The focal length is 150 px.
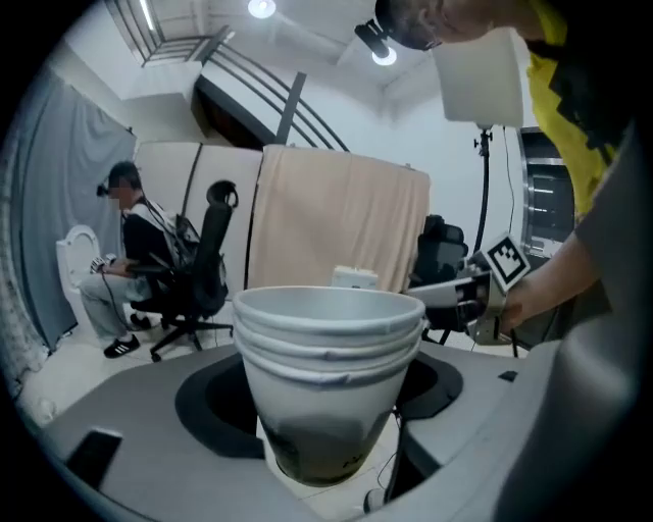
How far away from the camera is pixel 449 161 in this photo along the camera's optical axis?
180.2cm

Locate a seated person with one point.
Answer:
(134, 255)

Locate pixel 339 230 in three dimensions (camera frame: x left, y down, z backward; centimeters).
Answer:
(-12.0, -29.8, -152.3)

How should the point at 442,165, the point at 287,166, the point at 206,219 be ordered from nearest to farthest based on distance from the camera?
the point at 206,219 → the point at 287,166 → the point at 442,165

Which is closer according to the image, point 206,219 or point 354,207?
point 206,219

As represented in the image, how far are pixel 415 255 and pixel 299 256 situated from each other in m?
1.27

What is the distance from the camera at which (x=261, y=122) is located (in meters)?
1.45

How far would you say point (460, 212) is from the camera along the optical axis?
183.3 centimetres

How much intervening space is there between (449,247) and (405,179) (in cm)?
83.1

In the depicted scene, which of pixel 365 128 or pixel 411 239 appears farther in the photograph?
pixel 365 128

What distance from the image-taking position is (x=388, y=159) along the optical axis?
82.19 inches

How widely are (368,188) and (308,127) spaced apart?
127.7 centimetres

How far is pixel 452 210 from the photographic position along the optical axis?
1.85 metres

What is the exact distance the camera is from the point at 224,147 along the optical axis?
129.1 cm

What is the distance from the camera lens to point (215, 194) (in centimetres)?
66.3

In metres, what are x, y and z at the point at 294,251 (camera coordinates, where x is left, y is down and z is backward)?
(0.338, -0.095, -1.558)

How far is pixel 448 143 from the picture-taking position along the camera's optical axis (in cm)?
178.2

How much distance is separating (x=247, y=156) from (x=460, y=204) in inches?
115.75
